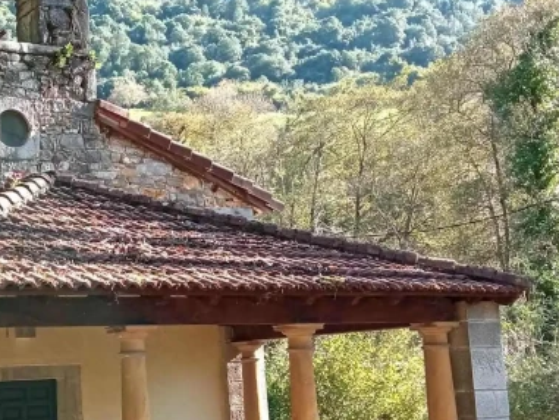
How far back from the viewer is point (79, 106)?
951 cm

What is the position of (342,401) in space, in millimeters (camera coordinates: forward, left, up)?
(15041, -982, -2993)

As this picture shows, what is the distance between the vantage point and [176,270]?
6.12 m

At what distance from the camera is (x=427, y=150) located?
2452 centimetres

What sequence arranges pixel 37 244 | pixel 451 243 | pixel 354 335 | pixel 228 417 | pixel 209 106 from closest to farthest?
pixel 37 244
pixel 228 417
pixel 354 335
pixel 451 243
pixel 209 106

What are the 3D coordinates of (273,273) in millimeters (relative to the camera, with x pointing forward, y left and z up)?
(6542, 41, -435)

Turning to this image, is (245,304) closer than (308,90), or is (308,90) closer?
(245,304)

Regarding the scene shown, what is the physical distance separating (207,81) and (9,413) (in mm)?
40968

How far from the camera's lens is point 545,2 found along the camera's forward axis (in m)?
20.4

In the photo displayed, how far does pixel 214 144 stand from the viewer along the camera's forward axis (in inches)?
1124

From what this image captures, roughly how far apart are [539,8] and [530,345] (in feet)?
25.6

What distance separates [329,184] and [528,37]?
8.77m

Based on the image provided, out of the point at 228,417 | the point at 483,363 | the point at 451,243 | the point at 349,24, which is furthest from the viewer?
the point at 349,24

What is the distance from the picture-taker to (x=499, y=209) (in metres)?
22.6

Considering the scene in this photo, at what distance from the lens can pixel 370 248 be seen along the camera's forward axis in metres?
7.77

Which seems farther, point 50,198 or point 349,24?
point 349,24

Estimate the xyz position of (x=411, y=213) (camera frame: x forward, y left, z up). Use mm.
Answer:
(25002, -3400, -96)

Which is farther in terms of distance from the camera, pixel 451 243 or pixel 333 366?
pixel 451 243

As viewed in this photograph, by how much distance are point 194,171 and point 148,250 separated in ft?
11.6

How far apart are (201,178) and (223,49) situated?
43.8m

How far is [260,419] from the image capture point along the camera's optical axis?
31.8ft

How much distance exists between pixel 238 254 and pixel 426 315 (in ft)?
5.10

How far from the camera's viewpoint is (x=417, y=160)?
2480 cm
